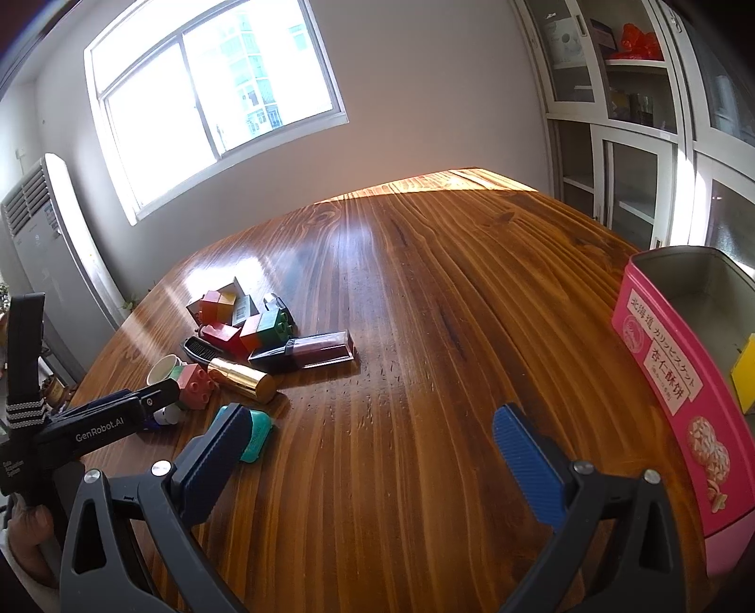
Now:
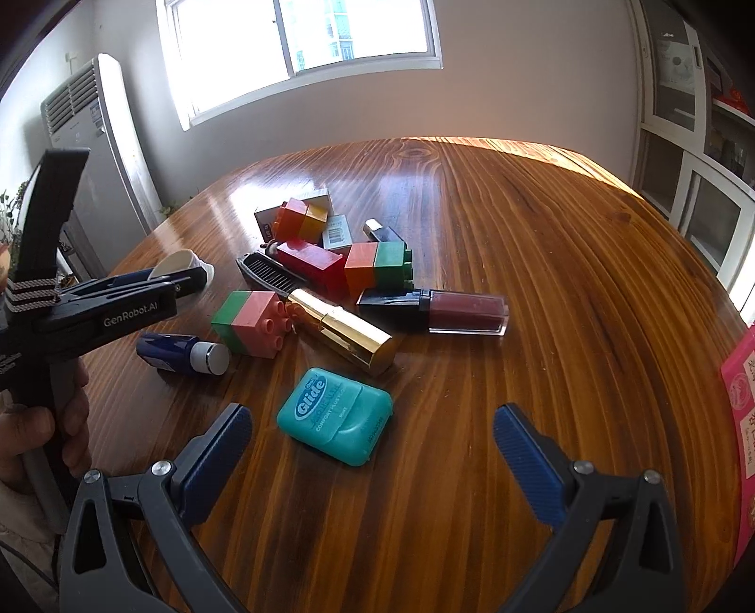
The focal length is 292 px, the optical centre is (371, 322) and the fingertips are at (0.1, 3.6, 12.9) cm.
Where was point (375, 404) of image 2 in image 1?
[256, 420]
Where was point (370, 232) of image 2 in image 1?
[266, 304]
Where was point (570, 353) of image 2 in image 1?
[411, 358]
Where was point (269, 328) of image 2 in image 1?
[195, 388]
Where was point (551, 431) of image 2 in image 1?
[386, 422]
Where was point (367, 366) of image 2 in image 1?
[258, 399]
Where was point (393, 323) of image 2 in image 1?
[274, 368]
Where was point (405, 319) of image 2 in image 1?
[279, 363]
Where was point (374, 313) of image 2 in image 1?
[261, 364]
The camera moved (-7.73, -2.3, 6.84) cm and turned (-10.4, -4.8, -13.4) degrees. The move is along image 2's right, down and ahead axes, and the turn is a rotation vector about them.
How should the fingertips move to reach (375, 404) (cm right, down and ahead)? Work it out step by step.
Match in image 1: (256, 420)
Lens distortion: too large to triangulate
Estimated depth: about 13.1 cm
Right of the camera = (x - centre x) * depth / focal length = (375 - 371) * 13.1 / 292 = 0.2 cm
Down from the camera = (y - centre y) * depth / focal length = (404 - 322) * 13.1 / 292 = 3.7 cm
Offset = (right, down, depth) - fingertips = (0.2, 3.7, 13.1) - (0.1, 3.6, 12.9) = (0.1, 0.1, 0.2) cm
Between the fingers? yes
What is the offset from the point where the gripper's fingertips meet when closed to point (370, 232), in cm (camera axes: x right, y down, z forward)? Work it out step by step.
Match in image 1: (266, 304)
Lens distortion: too large to triangulate
Estimated depth: about 24.0 cm
Right of the camera: about -0.1 cm
Down from the camera: about -7.7 cm
Offset = (right, down, depth) - fingertips = (-0.1, -7.7, 24.0) - (0.1, 3.6, 12.9) = (-0.2, -11.3, 11.1) cm
Between the fingers? no
